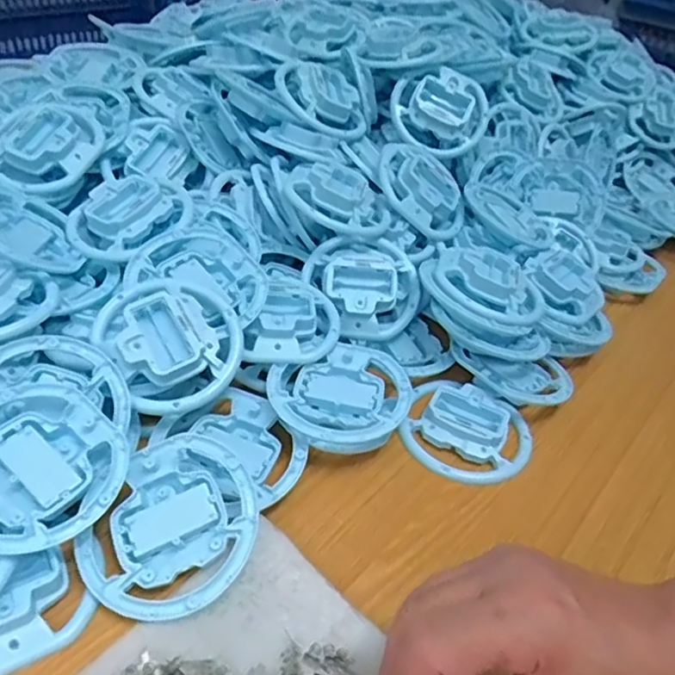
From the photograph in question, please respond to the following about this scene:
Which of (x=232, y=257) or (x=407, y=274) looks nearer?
(x=232, y=257)

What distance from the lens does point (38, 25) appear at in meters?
2.29

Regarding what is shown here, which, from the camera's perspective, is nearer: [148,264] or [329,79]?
[148,264]

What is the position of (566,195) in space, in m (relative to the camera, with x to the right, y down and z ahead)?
(0.260, -0.161, 0.685)

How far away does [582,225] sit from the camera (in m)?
0.68

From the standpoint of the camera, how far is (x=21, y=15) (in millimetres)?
2235

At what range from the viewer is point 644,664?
9.09 inches

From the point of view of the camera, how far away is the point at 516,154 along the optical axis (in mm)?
693

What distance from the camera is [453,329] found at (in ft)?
1.68

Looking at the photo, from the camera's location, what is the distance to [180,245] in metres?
0.51

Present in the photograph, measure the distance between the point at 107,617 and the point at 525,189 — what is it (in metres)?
0.59

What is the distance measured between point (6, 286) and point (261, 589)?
0.910ft

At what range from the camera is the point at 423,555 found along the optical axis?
39.1cm

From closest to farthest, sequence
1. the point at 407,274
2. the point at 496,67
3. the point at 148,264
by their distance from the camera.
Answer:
the point at 148,264 < the point at 407,274 < the point at 496,67

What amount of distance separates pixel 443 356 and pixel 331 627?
0.857 ft

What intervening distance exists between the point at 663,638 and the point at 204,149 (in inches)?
21.02

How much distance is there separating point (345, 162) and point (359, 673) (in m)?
0.45

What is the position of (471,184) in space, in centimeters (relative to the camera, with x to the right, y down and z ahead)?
(14.3, -16.4, 64.6)

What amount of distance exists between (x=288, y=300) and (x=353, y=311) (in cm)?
6.1

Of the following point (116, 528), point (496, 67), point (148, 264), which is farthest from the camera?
point (496, 67)

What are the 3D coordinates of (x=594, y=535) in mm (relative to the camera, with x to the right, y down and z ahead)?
(184, 141, 432)

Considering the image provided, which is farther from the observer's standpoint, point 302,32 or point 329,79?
point 302,32

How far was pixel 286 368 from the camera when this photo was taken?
47.1 cm
